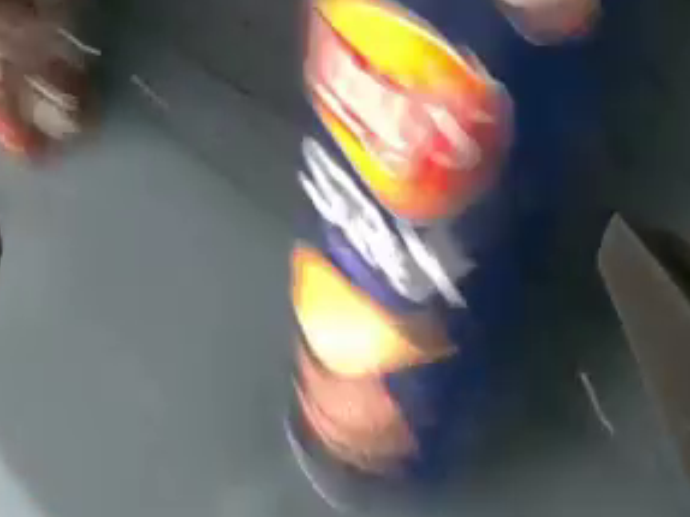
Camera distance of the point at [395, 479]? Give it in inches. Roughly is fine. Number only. 11
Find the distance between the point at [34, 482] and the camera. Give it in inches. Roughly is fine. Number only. 11
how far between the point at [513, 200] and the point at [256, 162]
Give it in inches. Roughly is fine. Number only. 8
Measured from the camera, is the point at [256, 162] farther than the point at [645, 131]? Yes
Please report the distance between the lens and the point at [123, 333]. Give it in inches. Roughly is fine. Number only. 14
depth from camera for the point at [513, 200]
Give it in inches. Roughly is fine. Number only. 8
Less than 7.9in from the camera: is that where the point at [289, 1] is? No
